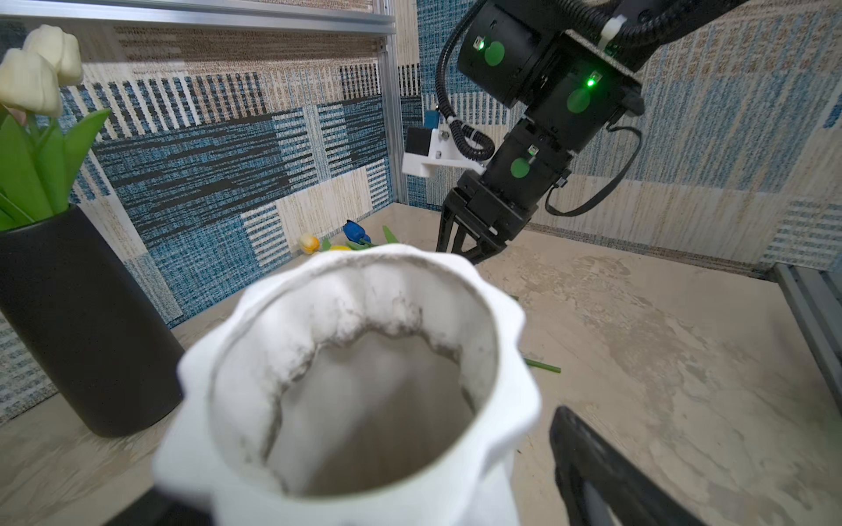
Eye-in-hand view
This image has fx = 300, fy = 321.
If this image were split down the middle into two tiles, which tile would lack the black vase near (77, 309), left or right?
right
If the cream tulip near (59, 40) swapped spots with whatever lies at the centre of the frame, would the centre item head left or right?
left
